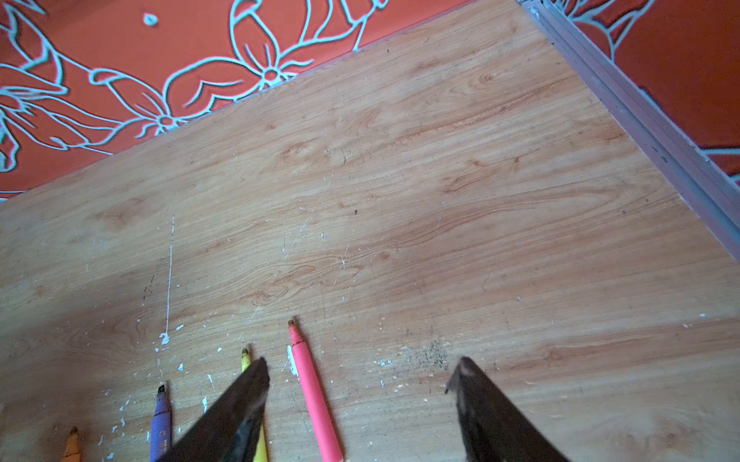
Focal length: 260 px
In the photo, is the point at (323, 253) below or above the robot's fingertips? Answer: Above.
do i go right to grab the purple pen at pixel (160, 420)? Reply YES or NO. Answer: NO.
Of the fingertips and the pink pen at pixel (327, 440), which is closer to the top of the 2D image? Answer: The fingertips.
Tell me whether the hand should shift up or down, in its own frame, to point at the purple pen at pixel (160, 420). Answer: Down.
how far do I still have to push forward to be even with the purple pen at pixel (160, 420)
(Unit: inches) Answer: About 3.5 in.
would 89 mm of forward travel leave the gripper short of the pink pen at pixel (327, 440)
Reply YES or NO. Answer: NO.
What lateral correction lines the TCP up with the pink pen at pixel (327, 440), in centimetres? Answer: 2.6 cm left.
